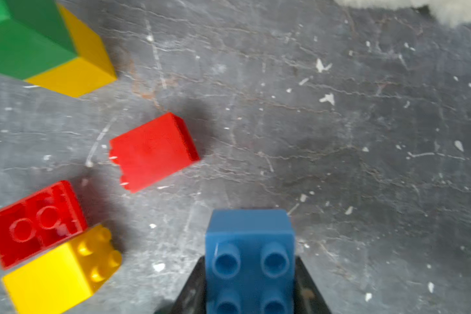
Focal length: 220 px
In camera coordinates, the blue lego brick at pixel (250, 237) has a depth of 0.074 m.
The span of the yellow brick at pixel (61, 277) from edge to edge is 0.031 m.
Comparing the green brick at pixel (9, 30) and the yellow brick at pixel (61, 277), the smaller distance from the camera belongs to the green brick.
